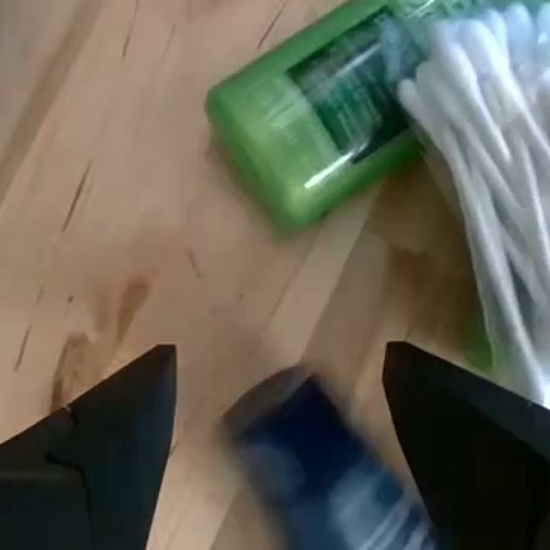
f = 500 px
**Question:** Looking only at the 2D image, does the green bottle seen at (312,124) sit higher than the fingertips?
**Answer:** Yes.

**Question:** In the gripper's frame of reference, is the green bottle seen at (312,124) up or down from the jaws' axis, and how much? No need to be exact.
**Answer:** 5 centimetres up.

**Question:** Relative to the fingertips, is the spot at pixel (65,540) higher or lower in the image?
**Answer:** Lower.

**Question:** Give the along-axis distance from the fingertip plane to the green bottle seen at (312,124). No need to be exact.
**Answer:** 2 centimetres.

